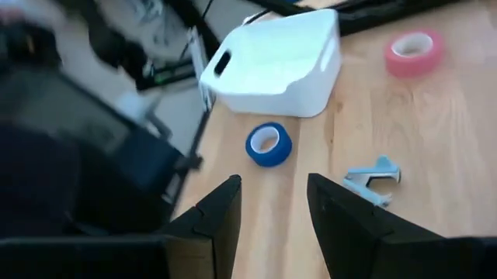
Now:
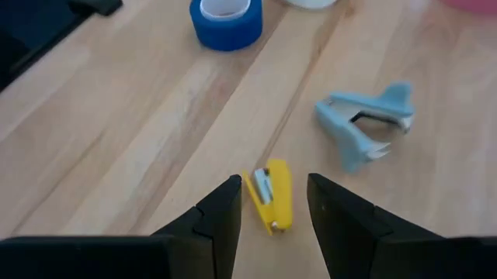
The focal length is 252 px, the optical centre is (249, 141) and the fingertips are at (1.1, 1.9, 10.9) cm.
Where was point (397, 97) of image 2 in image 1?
[385, 163]
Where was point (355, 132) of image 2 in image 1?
[370, 194]
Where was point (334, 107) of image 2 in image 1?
[354, 179]
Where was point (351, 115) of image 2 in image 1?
[365, 181]
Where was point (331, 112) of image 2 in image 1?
[353, 183]
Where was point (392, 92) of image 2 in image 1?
[381, 161]
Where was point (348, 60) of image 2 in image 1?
[351, 141]
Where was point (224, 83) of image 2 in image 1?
[285, 186]
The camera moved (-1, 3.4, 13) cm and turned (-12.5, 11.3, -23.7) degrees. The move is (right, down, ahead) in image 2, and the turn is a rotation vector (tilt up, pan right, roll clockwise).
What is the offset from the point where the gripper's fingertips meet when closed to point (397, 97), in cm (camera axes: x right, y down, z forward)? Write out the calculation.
Match in image 1: (385, 163)
Lens distortion: small
Without the rotation = (385, 163) rotated by (12.5, -11.3, 23.7) degrees = (319, 148)
Parallax in x = 319 - 397 = -78 px
Pixels from centre = 319 - 249 = 70 px
Depth = (focal length · move right - pixels from centre · move ahead) / parallax = (252 · (-1) - 70 · 13) / (-78) = (-252 - 910) / (-78) = -1162 / (-78) = 14.9 cm
Right of the camera = (x - centre x) · depth / focal length = (397 - 249) · 14.9 / 252 = 8.8 cm
Down from the camera = (y - centre y) · depth / focal length = (97 - 141) · 14.9 / 252 = -2.6 cm
From the fingertips = (right, down, depth) - fingertips = (8.8, -2.6, 14.9) - (1.1, 1.9, 10.9) = (7.7, -4.5, 4.0) cm
Between the fingers? no
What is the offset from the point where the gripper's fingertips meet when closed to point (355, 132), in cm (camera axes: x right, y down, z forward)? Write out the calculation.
Match in image 1: (370, 194)
Lens distortion: small
Without the rotation = (370, 194) rotated by (12.5, -11.3, 23.7) degrees = (294, 168)
Parallax in x = 294 - 355 = -61 px
Pixels from centre = 294 - 249 = 45 px
Depth = (focal length · move right - pixels from centre · move ahead) / parallax = (252 · (-1) - 45 · 13) / (-61) = (-252 - 585) / (-61) = -837 / (-61) = 13.7 cm
Right of the camera = (x - centre x) · depth / focal length = (355 - 249) · 13.7 / 252 = 5.8 cm
Down from the camera = (y - centre y) · depth / focal length = (132 - 141) · 13.7 / 252 = -0.5 cm
From the fingertips = (right, down, depth) - fingertips = (5.8, -0.5, 13.7) - (1.1, 1.9, 10.9) = (4.7, -2.4, 2.8) cm
Between the fingers? no
